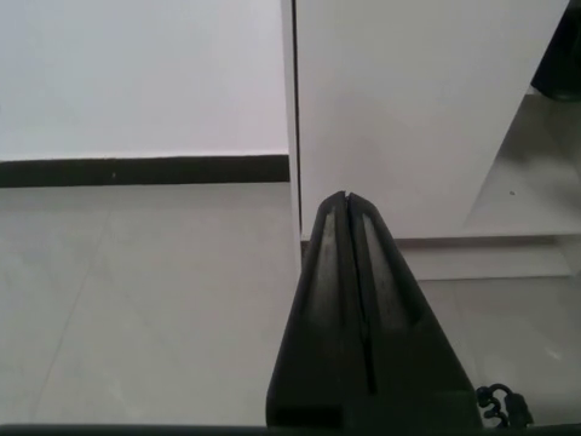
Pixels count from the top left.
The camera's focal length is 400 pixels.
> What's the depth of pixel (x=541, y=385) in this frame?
51.4 cm
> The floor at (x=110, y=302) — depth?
61.1 cm
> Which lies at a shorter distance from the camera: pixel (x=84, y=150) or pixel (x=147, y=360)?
pixel (x=147, y=360)
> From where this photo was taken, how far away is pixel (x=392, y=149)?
41.0 cm
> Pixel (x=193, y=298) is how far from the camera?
61.1 cm
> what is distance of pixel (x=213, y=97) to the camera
62.8 cm
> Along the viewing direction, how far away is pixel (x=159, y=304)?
60.6 cm
